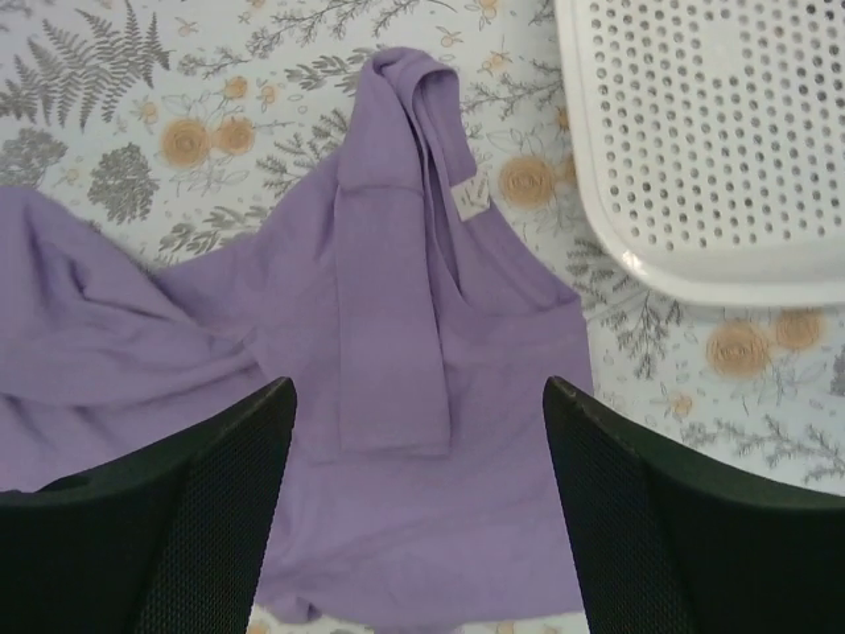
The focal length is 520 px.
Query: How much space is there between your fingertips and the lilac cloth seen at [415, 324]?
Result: approximately 21.7 cm
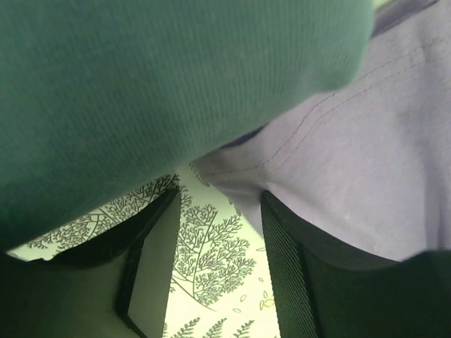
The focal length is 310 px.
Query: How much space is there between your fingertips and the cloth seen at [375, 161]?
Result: approximately 7.8 cm
